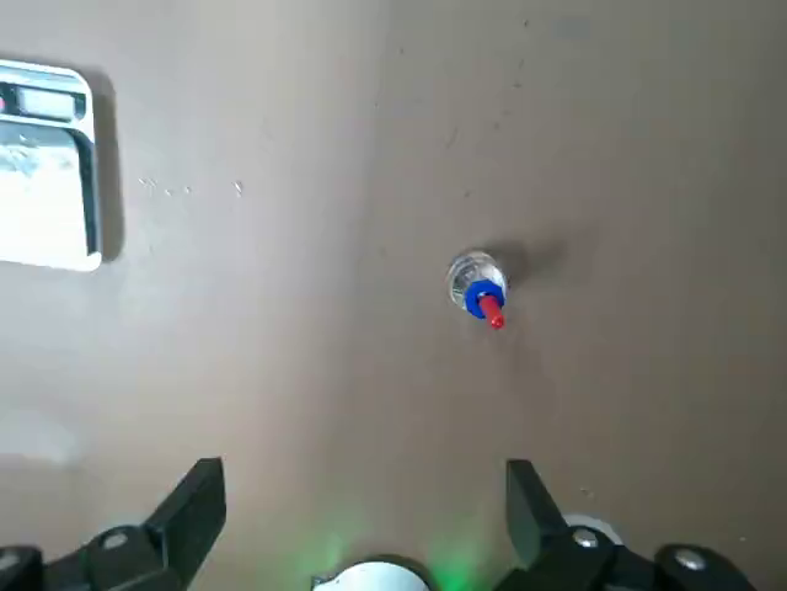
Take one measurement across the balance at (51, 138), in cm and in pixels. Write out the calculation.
Real size ≈ 20.8 cm
Edges: (51, 65), (51, 267)
Size in pixels = 267 − 65 = 202 px
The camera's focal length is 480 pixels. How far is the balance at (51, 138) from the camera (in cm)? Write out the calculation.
Distance = focal length × real size ÷ size in pixels = 480 × 20.8 ÷ 202 = 49.4 cm
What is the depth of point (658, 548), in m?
0.642
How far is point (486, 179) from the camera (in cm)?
50.3
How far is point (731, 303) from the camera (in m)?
0.534
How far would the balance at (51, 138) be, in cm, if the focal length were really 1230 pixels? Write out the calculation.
Distance = focal length × real size ÷ size in pixels = 1230 × 20.8 ÷ 202 = 126.7 cm
